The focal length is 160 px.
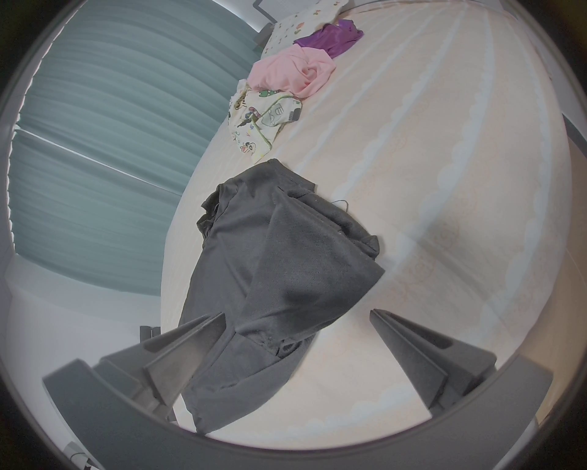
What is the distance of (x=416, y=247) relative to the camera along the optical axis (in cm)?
9.3

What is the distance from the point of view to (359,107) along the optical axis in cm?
16.0

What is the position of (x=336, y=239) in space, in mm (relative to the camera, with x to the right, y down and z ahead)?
(31, 3, 111)

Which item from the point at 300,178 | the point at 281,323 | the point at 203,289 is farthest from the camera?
the point at 203,289

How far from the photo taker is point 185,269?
1.444 feet

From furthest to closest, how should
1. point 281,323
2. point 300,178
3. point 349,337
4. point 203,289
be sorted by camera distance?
point 203,289, point 300,178, point 281,323, point 349,337

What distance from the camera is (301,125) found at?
23.0 cm

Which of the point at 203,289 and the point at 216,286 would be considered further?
the point at 203,289

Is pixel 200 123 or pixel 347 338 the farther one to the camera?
pixel 200 123

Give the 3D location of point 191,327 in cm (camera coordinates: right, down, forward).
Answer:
(-5.0, 4.5, 6.3)

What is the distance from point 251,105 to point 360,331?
15.66 inches

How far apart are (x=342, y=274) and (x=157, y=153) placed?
1.717 meters

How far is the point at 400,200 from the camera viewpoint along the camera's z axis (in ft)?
0.358

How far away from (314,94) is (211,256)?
37.5cm

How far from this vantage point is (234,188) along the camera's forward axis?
0.307 meters

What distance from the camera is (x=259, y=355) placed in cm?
14.5

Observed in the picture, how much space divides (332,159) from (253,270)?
0.538 ft

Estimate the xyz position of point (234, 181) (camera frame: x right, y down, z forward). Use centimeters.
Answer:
(-11.9, -10.7, 29.9)

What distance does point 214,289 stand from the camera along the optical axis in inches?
10.17

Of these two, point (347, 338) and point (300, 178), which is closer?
point (347, 338)

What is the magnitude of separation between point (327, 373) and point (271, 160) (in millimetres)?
250

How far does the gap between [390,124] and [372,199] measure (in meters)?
0.089

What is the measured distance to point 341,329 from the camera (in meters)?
0.109
